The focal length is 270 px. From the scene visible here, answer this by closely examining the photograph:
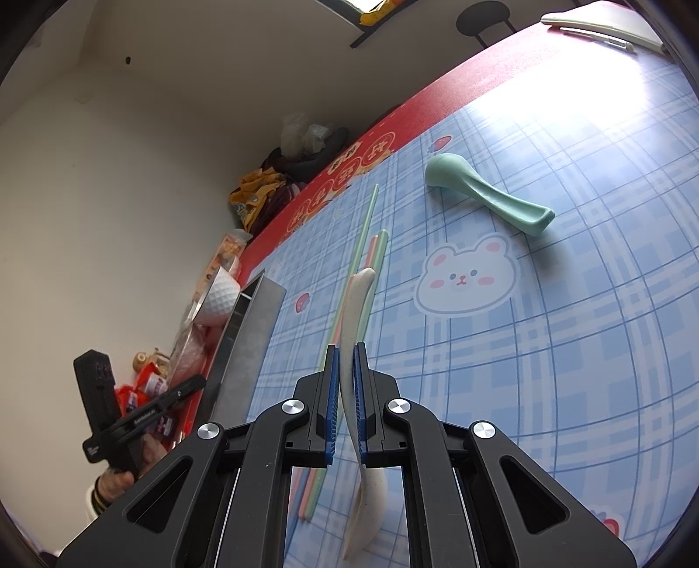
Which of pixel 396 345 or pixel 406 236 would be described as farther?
pixel 406 236

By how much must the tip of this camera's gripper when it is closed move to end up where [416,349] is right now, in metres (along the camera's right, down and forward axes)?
(0.038, -0.004, 0.014)

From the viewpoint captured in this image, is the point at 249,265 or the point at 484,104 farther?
the point at 249,265

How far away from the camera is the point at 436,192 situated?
20.1 cm

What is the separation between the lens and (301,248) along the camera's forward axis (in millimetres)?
393

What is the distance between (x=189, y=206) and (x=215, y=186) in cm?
17.4

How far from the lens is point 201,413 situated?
0.29 m

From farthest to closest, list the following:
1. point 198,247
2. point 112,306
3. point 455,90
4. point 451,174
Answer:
point 198,247 > point 112,306 > point 455,90 > point 451,174

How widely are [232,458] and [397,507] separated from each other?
85mm

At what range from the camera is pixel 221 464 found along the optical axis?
0.206 feet

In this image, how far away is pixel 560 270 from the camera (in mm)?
94

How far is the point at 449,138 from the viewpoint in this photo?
224 mm

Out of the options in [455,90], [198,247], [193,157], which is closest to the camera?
[455,90]

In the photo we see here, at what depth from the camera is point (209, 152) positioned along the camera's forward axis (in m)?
1.08

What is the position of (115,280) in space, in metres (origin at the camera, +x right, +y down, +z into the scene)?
(-0.789, -0.035, 0.681)

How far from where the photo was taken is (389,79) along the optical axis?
87.3 cm

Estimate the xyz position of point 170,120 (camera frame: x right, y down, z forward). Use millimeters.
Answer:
(-891, -867, 960)

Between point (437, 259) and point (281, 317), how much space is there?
0.695 ft

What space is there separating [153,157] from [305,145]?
0.70 meters

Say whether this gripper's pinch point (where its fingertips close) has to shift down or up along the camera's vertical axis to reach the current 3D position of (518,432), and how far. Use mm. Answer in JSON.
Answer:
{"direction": "down", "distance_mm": 19}

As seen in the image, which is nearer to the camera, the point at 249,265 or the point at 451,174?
the point at 451,174

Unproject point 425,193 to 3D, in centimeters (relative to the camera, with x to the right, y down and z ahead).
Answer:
(6.8, -8.2, 21.1)

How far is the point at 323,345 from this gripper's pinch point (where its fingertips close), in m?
0.09

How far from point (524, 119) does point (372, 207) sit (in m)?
0.18

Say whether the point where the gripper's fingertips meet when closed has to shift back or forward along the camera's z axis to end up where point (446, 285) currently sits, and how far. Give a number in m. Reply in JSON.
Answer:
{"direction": "forward", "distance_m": 0.019}

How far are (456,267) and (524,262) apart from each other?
4.4 cm

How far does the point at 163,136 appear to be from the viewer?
920mm
